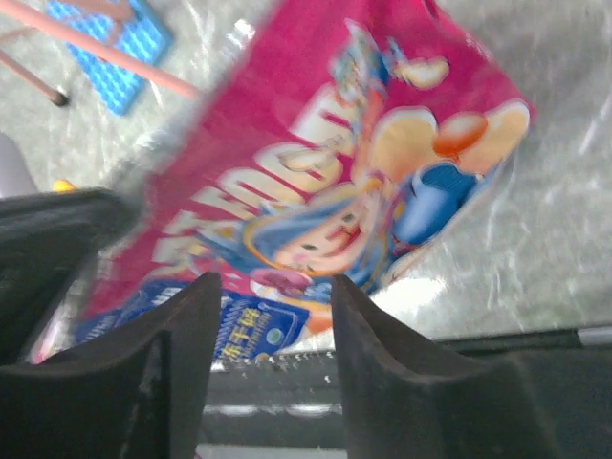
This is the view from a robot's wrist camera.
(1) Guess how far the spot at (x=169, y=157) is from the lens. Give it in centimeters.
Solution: approximately 14.5 centimeters
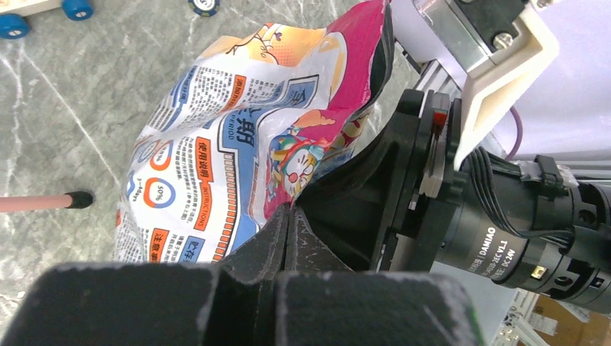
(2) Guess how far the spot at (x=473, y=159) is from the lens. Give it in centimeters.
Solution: approximately 14.1 centimeters
